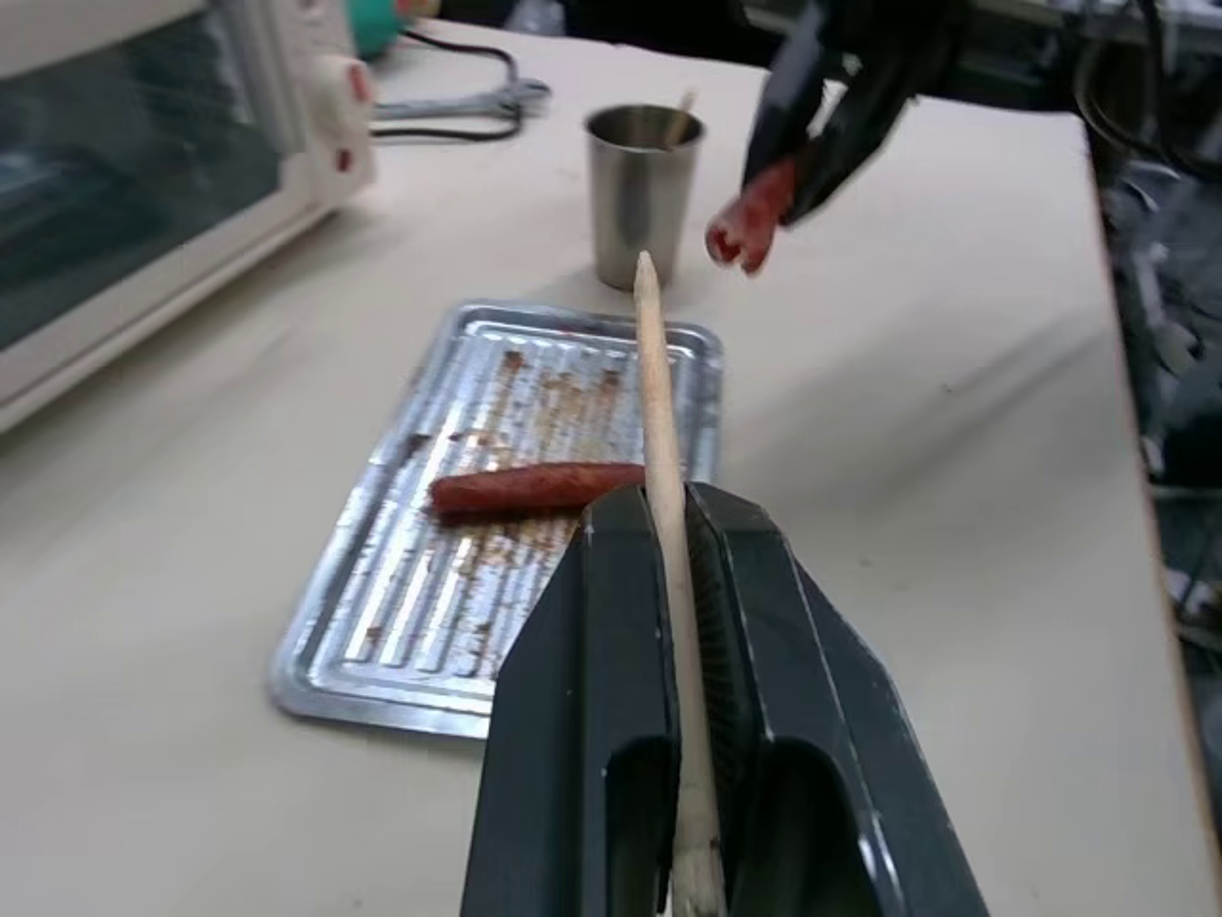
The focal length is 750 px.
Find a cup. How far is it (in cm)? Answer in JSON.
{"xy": [646, 190], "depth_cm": 37.0}
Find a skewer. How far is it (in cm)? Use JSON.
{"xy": [657, 478], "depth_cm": 10.0}
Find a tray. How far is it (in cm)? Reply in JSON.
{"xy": [384, 629], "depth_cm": 25.3}
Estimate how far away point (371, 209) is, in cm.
48.3
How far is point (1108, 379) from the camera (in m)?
0.380
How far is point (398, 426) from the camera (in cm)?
32.9
